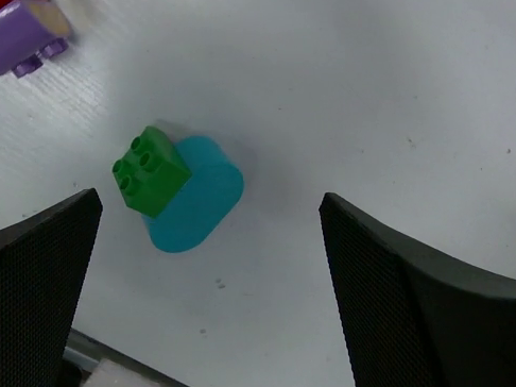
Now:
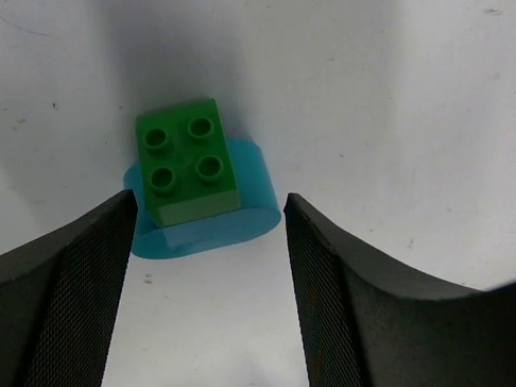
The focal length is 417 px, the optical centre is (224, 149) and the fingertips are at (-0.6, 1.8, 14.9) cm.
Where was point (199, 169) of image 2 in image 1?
[139, 164]
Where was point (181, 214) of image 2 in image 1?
[153, 199]
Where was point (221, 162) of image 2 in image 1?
[149, 152]
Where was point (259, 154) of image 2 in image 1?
[208, 141]
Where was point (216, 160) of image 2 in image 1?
[147, 153]
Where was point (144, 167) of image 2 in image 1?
[120, 182]
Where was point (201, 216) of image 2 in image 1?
[170, 193]
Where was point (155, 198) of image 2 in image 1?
[129, 197]
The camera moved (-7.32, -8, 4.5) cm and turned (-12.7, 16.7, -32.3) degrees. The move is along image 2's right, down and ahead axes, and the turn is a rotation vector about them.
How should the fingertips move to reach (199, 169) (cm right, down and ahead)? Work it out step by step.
Same point in image 1: (139, 164)
Lens distortion: small
Without the rotation = (139, 164) rotated by (12.7, -16.7, 32.3) degrees = (36, -21)
Parallax in y = -21 - 169 = -190 px
Pixels from centre = -21 - 149 = -170 px
Depth = (focal length * move down - pixels from centre * move ahead) / parallax = (417 * (-8) - (-170) * 4.5) / (-190) = (-3336 - (-765)) / (-190) = -2571 / (-190) = 13.5 cm
Right of the camera = (x - centre x) * depth / focal length = (199 - 224) * 13.5 / 417 = -0.8 cm
Down from the camera = (y - centre y) * depth / focal length = (169 - 149) * 13.5 / 417 = 0.6 cm
Offset = (right, down, depth) - fingertips = (-0.8, 0.6, 13.5) - (-0.6, 1.8, 14.9) = (-0.2, -1.2, -1.4) cm
Between the fingers? maybe
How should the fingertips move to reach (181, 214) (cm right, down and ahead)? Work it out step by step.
Same point in image 1: (153, 199)
Lens distortion: small
Without the rotation = (153, 199) rotated by (12.7, -16.7, 32.3) degrees = (31, 23)
Parallax in y = 23 - 214 = -191 px
Pixels from centre = 23 - 149 = -126 px
Depth = (focal length * move down - pixels from centre * move ahead) / parallax = (417 * (-8) - (-126) * 4.5) / (-191) = (-3336 - (-567)) / (-191) = -2769 / (-191) = 14.5 cm
Right of the camera = (x - centre x) * depth / focal length = (181 - 224) * 14.5 / 417 = -1.5 cm
Down from the camera = (y - centre y) * depth / focal length = (214 - 149) * 14.5 / 417 = 2.3 cm
Offset = (right, down, depth) - fingertips = (-1.5, 2.3, 14.5) - (-0.6, 1.8, 14.9) = (-0.9, 0.5, -0.4) cm
Between the fingers? yes
